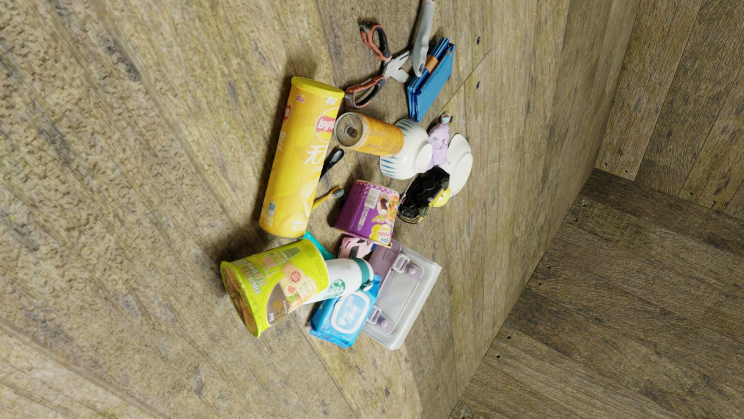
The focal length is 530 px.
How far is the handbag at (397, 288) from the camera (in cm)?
110.2
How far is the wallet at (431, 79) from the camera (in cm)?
99.7
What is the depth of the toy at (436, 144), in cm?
114.3
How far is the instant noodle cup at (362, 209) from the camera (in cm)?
94.0
